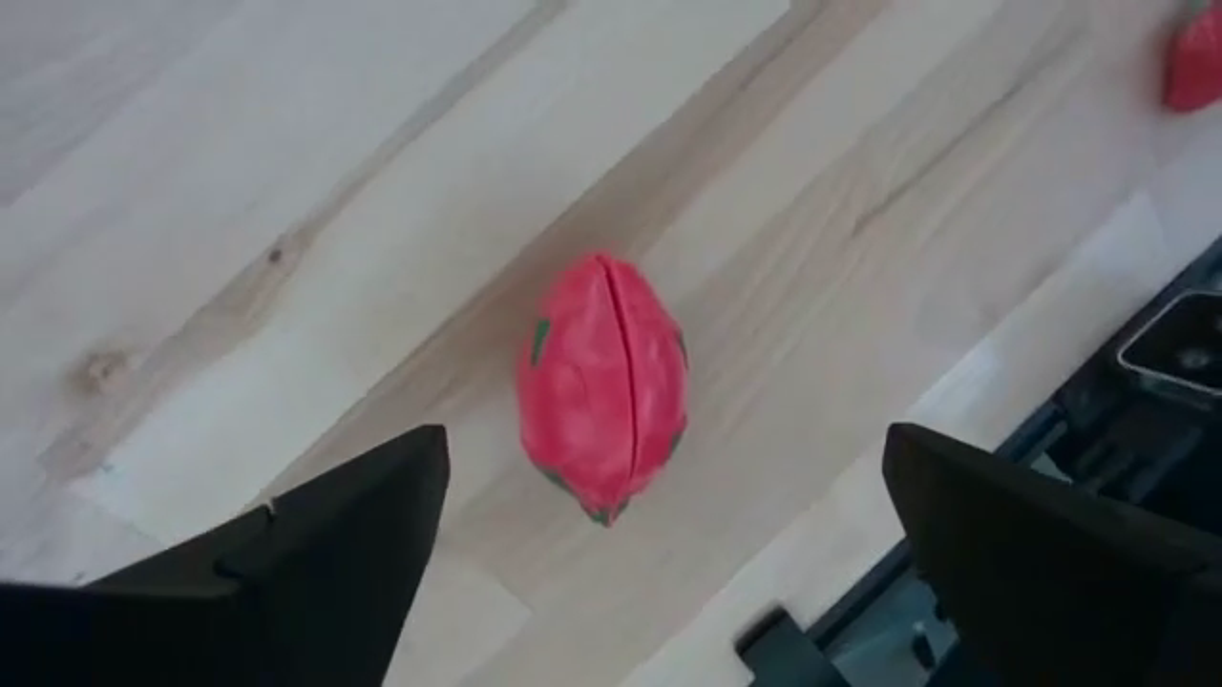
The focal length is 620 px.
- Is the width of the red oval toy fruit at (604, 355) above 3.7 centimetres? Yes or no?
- Yes
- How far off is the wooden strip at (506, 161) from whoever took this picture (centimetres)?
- 17.7 centimetres
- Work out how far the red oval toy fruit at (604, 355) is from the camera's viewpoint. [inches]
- 5.9 inches
